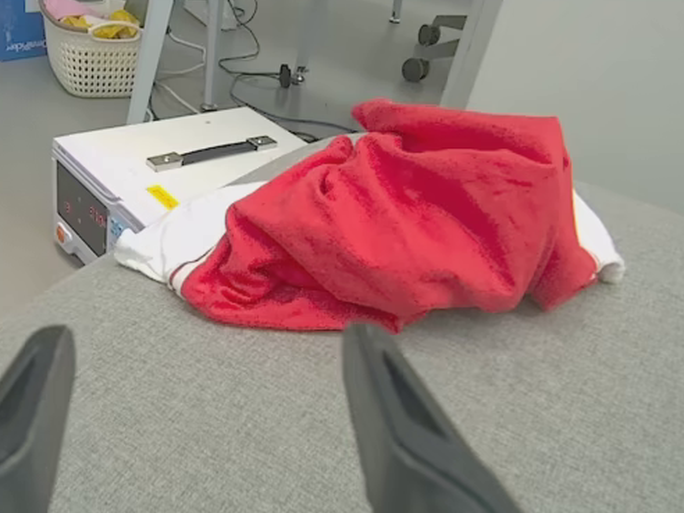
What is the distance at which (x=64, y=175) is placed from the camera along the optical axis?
0.84 meters

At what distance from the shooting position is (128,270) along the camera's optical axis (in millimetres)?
345

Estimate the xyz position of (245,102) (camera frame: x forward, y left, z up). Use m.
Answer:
(1.576, 0.221, 0.355)

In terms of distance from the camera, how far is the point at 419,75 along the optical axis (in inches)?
74.19

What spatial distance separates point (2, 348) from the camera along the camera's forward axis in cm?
28.6

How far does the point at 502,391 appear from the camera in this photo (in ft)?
0.99

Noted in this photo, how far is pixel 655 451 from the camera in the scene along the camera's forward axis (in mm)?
290

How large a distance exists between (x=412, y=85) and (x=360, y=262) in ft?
5.37

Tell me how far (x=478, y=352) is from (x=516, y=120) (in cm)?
10.7

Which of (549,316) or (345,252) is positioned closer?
(345,252)

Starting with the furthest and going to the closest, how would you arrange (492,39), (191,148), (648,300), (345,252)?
(191,148) > (492,39) > (648,300) > (345,252)

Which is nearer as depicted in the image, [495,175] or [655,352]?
[495,175]

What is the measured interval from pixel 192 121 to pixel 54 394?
0.93 meters

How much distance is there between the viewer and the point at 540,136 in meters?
0.32

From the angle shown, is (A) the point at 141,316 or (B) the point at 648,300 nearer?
(A) the point at 141,316

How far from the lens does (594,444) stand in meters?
0.29

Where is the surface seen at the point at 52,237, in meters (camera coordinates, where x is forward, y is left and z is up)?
(0.975, 0.436, 0.033)

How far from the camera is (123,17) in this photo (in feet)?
4.67

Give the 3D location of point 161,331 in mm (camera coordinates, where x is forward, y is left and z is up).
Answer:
(298, 80, -34)

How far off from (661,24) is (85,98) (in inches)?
43.39

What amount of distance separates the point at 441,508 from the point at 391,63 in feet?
6.47

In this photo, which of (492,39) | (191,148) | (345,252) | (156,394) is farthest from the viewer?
(191,148)

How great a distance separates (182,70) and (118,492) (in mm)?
1521
